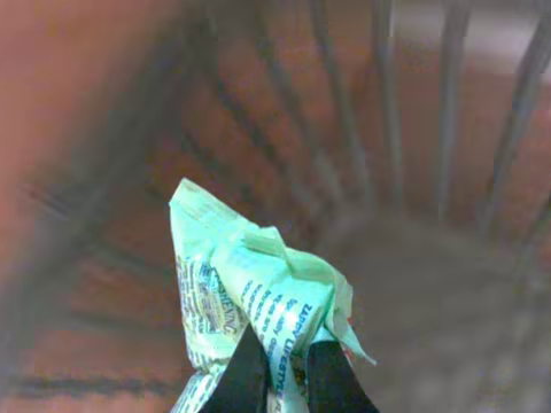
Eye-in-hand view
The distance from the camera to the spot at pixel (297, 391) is 79 mm.
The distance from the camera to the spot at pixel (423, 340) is 283 mm.
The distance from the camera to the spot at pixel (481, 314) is 272 mm.
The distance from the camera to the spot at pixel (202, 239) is 103 mm.
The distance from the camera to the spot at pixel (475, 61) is 208 mm.
